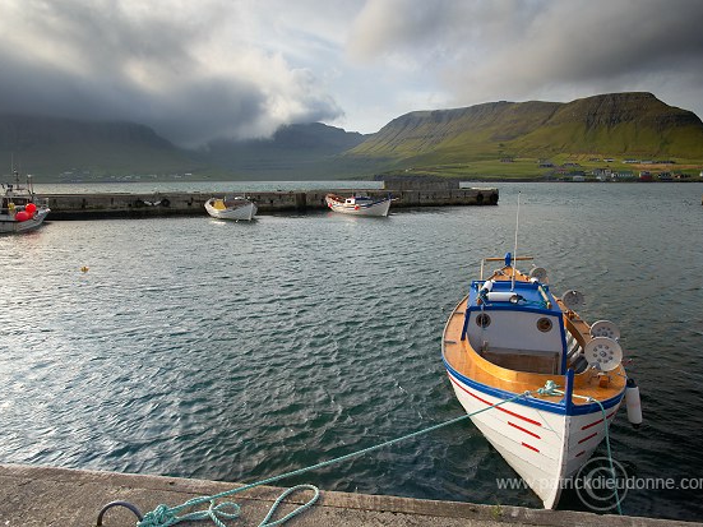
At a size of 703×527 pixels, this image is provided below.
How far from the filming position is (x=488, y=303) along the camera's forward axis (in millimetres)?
12309

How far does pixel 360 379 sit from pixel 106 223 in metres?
57.8

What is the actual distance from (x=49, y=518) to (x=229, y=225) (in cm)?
5600

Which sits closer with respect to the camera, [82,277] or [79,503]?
[79,503]

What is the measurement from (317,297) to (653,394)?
15178 millimetres

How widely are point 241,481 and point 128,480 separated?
12.6 ft

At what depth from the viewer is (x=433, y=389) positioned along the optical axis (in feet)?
46.0

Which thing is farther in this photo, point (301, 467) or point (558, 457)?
point (301, 467)

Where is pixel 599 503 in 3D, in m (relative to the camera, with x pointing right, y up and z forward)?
(5.03, -4.89, 9.31)

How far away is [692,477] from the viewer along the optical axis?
10.2 m

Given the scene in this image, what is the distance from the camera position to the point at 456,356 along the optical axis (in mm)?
11961

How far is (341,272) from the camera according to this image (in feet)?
101

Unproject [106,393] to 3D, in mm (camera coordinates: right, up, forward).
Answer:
(-7515, -3991, 13691)

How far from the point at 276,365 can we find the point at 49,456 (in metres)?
6.91

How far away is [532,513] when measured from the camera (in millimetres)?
5781

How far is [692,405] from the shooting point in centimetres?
1323

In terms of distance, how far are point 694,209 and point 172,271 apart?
283ft

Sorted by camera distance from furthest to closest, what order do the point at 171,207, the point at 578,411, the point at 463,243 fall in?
the point at 171,207, the point at 463,243, the point at 578,411

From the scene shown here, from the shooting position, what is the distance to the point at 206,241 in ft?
149

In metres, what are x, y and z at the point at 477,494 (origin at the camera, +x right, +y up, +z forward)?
(2.63, -4.82, 9.50)

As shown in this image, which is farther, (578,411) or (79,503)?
(578,411)

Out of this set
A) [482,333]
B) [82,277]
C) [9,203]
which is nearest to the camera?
[482,333]

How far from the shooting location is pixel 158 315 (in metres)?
21.0
